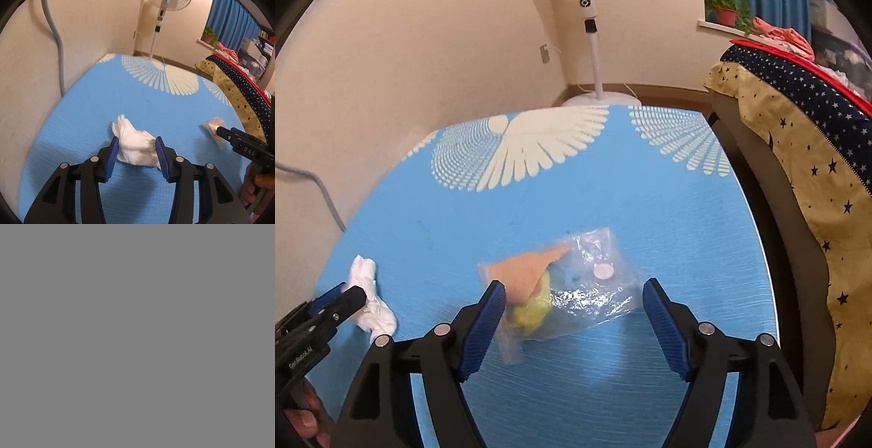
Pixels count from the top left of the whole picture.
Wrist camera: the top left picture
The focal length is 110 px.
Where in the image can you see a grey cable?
[58,43]

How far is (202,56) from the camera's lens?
3.641 ft

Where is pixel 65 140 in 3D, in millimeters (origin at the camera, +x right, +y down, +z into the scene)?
(-96, 36, 113)

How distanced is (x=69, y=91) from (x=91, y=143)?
11.0 centimetres

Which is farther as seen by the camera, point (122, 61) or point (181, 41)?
point (181, 41)

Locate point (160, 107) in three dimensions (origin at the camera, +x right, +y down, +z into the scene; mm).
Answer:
(44, -9, 198)

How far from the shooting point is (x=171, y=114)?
0.193 m

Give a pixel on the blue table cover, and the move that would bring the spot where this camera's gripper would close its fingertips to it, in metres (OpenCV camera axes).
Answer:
(82, 110), offset (-0.086, -0.038, 0.019)

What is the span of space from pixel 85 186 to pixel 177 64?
1.514 meters

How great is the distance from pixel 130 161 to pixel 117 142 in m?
0.026

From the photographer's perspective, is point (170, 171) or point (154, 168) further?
point (154, 168)

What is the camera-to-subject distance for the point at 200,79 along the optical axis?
1.083 feet

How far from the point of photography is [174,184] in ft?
0.361

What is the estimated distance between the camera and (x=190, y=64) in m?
1.239

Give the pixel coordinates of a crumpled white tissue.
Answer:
[132,137]

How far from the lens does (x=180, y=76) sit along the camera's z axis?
1.003 ft

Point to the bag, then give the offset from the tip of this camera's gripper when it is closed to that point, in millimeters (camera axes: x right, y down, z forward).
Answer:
(212,124), offset (151, -10, 44)

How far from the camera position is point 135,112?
176 mm

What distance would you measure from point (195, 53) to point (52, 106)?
5.080 ft

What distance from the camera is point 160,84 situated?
0.253 meters

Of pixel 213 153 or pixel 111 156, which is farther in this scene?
pixel 213 153
